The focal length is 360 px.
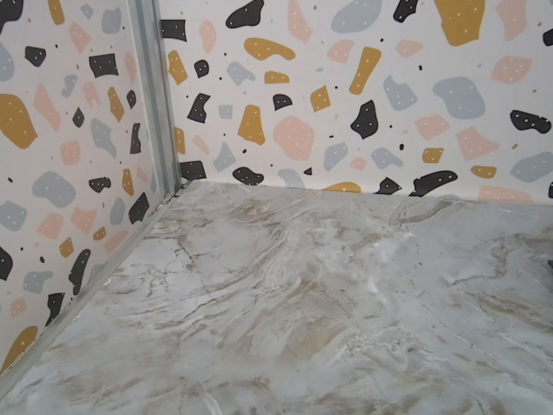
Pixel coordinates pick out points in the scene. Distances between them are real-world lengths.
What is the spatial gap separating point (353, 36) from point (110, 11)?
0.29m

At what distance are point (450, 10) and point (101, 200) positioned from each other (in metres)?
0.44

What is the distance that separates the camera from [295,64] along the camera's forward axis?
1.655 ft

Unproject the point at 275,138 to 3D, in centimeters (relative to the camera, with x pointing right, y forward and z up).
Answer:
(-0.8, 54.9, 9.0)

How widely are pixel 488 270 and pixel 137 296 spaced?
33.1 centimetres

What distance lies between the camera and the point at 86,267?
0.41 meters

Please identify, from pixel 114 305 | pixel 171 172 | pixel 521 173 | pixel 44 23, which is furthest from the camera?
pixel 171 172

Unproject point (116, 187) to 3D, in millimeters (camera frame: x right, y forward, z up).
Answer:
(-221, 463, 26)

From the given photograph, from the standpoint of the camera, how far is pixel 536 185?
52.2cm

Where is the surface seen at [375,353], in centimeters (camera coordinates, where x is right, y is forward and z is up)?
(7.2, 28.7, -10.6)

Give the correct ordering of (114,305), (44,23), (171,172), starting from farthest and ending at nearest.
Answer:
(171,172) > (44,23) > (114,305)

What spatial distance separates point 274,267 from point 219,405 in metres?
0.16

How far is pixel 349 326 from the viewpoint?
30.9 centimetres

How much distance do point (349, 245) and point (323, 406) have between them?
0.19 metres

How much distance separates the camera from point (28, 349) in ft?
1.03

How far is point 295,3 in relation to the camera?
475mm

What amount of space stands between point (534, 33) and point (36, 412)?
57.5cm

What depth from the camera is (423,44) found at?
47.8 centimetres

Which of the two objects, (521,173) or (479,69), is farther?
(521,173)

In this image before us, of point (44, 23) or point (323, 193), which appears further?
point (323, 193)

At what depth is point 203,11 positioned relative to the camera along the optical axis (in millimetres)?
490

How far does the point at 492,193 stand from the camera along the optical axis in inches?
21.02

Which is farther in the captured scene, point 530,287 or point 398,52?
point 398,52
